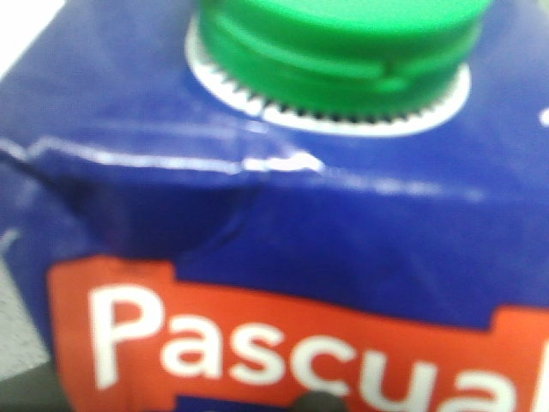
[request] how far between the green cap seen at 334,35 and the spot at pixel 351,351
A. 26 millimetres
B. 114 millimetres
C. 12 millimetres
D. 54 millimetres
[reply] A
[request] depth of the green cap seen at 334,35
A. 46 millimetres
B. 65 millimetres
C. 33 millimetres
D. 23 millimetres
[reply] C
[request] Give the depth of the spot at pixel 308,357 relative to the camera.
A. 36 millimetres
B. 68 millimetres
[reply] A
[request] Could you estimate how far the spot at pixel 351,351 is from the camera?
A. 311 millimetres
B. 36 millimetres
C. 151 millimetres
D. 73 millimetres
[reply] B
